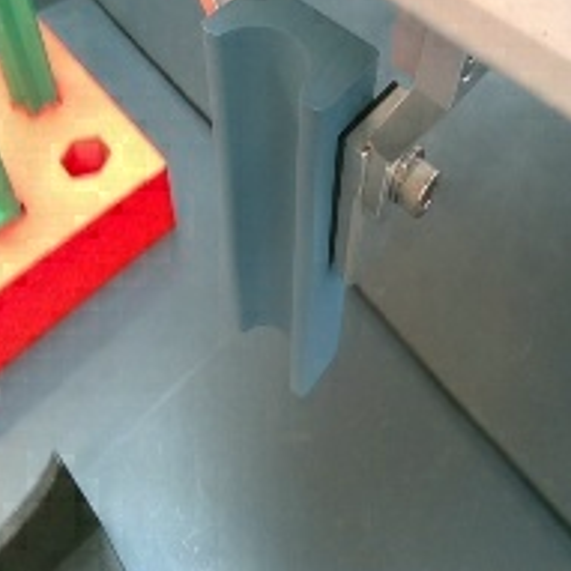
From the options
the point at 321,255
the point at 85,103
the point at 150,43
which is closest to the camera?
the point at 321,255

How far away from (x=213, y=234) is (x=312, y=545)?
0.630ft

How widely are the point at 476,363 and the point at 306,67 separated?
0.781ft

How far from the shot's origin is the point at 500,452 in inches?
11.71

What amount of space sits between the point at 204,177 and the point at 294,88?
0.295 m

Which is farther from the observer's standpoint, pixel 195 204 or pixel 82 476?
pixel 195 204

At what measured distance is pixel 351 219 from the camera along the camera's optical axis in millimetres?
122

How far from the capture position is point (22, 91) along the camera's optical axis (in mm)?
340

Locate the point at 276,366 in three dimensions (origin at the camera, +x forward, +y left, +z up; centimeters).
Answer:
(32.2, 0.6, -4.2)

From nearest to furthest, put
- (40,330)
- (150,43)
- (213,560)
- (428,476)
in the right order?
(213,560)
(428,476)
(40,330)
(150,43)

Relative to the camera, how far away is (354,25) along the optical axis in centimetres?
35.1

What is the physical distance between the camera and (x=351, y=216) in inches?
4.76

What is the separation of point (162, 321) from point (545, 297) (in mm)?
251

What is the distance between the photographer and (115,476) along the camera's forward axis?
281mm

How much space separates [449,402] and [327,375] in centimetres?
8.4

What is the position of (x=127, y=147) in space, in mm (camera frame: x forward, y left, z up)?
(341, 116, 76)

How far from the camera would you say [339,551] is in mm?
268

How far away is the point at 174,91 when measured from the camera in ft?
1.494

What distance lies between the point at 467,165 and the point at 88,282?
0.269 metres

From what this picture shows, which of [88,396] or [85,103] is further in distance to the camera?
[85,103]

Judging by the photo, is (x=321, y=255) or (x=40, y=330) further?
(x=40, y=330)

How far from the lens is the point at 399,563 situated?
10.51 inches

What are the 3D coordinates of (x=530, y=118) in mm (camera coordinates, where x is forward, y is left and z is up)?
(287, -151, 77)
